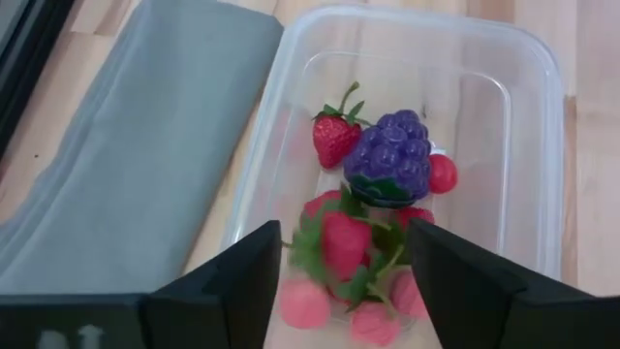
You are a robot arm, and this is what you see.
Prompt: my fingertips and the dark purple berry, less than 10 centimetres apart?
Response: Yes

Prompt: From this vantage point, how far off is the strawberry?
Response: About 15.0 centimetres

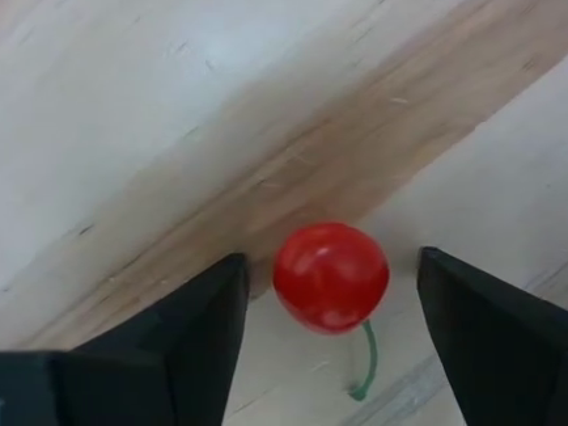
Prompt: From this vantage point, how far off is the small red cherry?
Response: About 9.3 centimetres

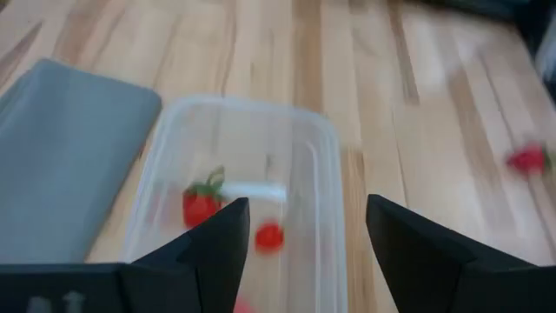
Prompt: From this vantage point, how far off is the strawberry located at (201, 205)?
Response: About 21.6 centimetres

